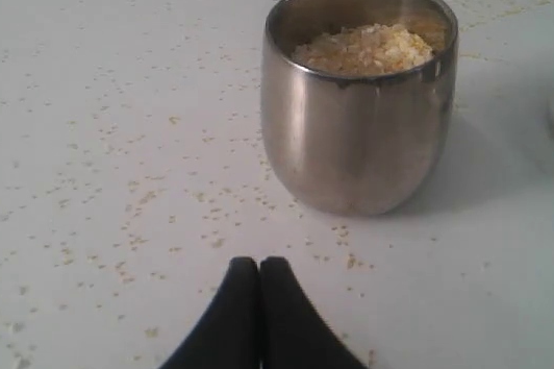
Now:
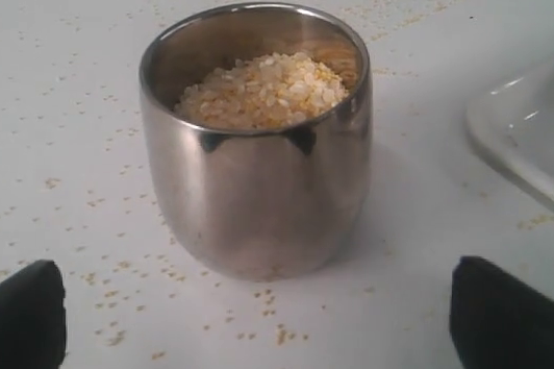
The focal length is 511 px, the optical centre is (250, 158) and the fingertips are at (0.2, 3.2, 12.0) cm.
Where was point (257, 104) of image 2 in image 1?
[355, 63]
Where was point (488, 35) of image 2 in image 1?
out of view
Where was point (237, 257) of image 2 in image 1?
[323, 186]
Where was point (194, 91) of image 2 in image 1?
[303, 49]
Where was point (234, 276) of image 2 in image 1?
[317, 208]
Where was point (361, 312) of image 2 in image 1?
[424, 255]
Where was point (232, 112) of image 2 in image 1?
[334, 68]
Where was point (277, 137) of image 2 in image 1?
[370, 85]
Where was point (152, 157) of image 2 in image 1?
[264, 96]
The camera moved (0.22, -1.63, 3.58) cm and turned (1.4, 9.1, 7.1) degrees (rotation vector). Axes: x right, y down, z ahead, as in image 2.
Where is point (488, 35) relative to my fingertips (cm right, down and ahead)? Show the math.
Match in image 1: out of view, so can't triangulate
Depth by eye ~ 29.0 cm
Right of the camera = (x - centre x) * depth / focal length = (488 - 250) * 29.0 / 511 = 13.5 cm
Down from the camera = (y - centre y) * depth / focal length = (35 - 158) * 29.0 / 511 = -7.0 cm
Offset = (right, down, depth) - fingertips = (13.5, -7.0, 29.0) - (0.2, 3.2, 12.0) = (13.3, -10.2, 17.0) cm
If I closed now, would that point be between the fingertips? no
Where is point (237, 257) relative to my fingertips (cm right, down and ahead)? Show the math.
Match in image 1: (323, 186)
Lens distortion: small
With the camera's turn undone = (323, 186) rotated by (-1.4, -9.1, -7.1) degrees = (245, 194)
Parallax in y = 194 - 257 = -63 px
Pixels from centre = 194 - 158 = 36 px
Depth = (focal length * move down - pixels from centre * move ahead) / parallax = (511 * (-1.63) - 36 * 3.58) / (-63) = (-832.93 - 128.88) / (-63) = -961.81 / (-63) = 15.3 cm
Right of the camera = (x - centre x) * depth / focal length = (237 - 250) * 15.3 / 511 = -0.4 cm
Down from the camera = (y - centre y) * depth / focal length = (257 - 158) * 15.3 / 511 = 3.0 cm
Offset = (right, down, depth) - fingertips = (-0.4, 3.0, 15.3) - (0.2, 3.2, 12.0) = (-0.6, -0.2, 3.3) cm
If I closed now, would that point be between the fingertips? no
